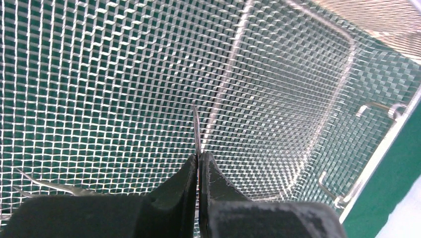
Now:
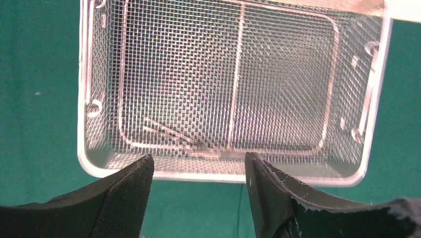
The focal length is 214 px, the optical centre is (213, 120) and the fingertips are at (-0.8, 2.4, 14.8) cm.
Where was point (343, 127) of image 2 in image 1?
[322, 184]
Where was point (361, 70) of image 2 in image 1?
[366, 124]
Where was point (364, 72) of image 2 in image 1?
[369, 130]
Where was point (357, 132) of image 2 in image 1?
[341, 202]
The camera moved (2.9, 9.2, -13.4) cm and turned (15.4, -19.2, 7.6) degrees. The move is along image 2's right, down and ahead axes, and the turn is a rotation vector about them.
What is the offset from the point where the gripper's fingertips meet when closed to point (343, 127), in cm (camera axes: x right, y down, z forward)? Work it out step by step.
In image 1: (322, 184)
Lens distortion: small
Without the rotation = (322, 184) rotated by (-15.4, 19.2, -7.6) degrees = (483, 259)
Shift in x = 483 − 343 = 140 px
Pixels from centre = 483 − 213 = 270 px
Depth = (focal length × move right − pixels from centre × move ahead) / shift = (214 × 2.9 − 270 × (-13.4)) / 140 = (620.6 − (-3618)) / 140 = 4238.6 / 140 = 30.3 cm
Right of the camera = (x − centre x) × depth / focal length = (343 − 213) × 30.3 / 214 = 18.4 cm
Down from the camera = (y − centre y) × depth / focal length = (127 − 120) × 30.3 / 214 = 1.0 cm
From the fingertips = (right, down, depth) − fingertips = (18.4, 1.0, 30.3) − (-0.8, 2.4, 14.8) = (19.2, -1.4, 15.5) cm
Would closing now pinch that exact spot? no
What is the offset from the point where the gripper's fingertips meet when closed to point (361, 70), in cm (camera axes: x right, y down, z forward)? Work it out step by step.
In image 1: (366, 124)
Lens distortion: small
Without the rotation = (366, 124) rotated by (-15.4, 19.2, -7.6) degrees = (529, 161)
Shift in x = 529 − 361 = 168 px
Pixels from centre = 529 − 213 = 316 px
Depth = (focal length × move right − pixels from centre × move ahead) / shift = (214 × 2.9 − 316 × (-13.4)) / 168 = (620.6 − (-4234.4)) / 168 = 4855 / 168 = 28.9 cm
Right of the camera ≈ 20.2 cm
Down from the camera ≈ -7.0 cm
From the fingertips = (right, down, depth) − fingertips = (20.2, -7.0, 28.9) − (-0.8, 2.4, 14.8) = (21.0, -9.4, 14.1) cm
Would closing now pinch that exact spot? no
